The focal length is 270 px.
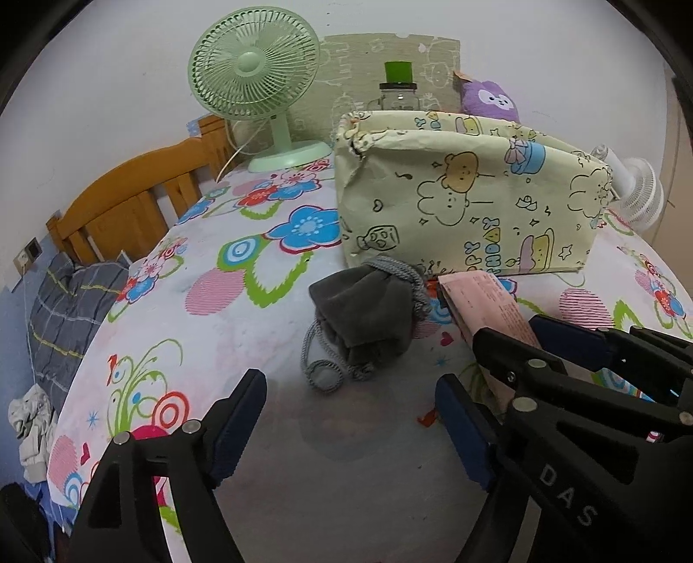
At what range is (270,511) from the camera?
0.279ft

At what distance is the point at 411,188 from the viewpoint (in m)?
0.12

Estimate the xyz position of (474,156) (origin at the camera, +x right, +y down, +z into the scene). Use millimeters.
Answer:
(60, -70, 103)

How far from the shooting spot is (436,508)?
8.0 cm

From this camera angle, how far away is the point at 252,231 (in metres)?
0.26

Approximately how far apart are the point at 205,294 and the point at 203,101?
1.191 ft

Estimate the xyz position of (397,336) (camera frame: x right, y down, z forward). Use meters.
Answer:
(0.021, 0.015, 0.117)

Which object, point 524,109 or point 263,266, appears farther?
point 524,109

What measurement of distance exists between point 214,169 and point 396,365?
2.127 feet

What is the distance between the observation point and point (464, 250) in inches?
5.71

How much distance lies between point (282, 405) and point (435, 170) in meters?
0.14

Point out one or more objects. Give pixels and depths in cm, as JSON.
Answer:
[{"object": "wooden headboard", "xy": [129, 208], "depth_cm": 56.7}, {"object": "grey drawstring pouch", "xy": [367, 312], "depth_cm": 11.6}]

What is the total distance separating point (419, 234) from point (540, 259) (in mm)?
99

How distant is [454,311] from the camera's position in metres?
0.15

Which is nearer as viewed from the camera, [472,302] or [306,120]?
[472,302]

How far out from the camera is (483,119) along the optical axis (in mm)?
201

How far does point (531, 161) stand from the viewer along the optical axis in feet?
0.33

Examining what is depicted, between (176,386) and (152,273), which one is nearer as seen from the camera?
(176,386)
